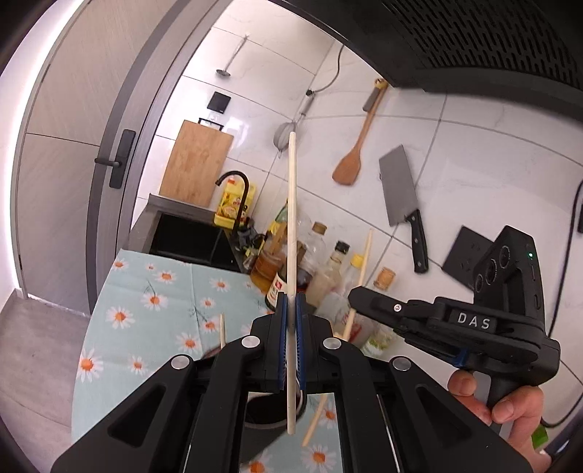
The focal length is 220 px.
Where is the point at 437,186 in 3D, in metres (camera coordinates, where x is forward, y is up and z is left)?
(0.374, 0.114, -0.291)

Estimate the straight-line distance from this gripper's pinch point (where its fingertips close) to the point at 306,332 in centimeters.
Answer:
4.4

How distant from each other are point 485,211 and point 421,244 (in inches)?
5.59

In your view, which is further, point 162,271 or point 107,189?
point 107,189

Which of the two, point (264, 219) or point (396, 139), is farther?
point (264, 219)

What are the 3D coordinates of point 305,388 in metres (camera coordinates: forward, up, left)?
(0.067, -0.051, -0.005)

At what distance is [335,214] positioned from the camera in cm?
62.4

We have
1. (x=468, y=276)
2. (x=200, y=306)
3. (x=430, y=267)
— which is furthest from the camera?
(x=200, y=306)

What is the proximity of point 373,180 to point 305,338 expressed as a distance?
20.57 inches

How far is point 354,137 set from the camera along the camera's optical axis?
614 mm

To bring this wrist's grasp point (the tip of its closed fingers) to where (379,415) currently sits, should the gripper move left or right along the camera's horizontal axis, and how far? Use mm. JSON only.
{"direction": "right", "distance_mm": 24}

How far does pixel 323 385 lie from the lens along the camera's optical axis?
0.07 metres

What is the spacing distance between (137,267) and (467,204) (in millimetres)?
744

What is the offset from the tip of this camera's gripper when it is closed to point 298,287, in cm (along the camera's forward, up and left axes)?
(42.6, -7.6, -1.5)

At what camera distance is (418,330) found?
0.405 feet

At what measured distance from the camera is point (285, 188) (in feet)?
2.98

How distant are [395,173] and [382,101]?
276 mm

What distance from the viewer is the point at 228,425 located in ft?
0.14

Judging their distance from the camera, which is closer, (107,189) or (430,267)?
(430,267)

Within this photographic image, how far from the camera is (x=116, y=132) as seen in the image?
0.69m

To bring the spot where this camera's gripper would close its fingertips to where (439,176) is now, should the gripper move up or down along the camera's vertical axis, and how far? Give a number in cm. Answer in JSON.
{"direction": "up", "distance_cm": 17.0}

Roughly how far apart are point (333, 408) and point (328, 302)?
23.2cm

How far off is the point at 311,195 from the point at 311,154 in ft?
0.60

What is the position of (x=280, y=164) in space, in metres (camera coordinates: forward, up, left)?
(1.009, 0.368, 0.060)

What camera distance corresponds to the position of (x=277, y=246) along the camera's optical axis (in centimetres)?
63.9

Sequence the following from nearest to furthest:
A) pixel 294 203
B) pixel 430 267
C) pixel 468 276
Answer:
pixel 294 203
pixel 468 276
pixel 430 267

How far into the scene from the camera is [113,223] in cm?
86.1
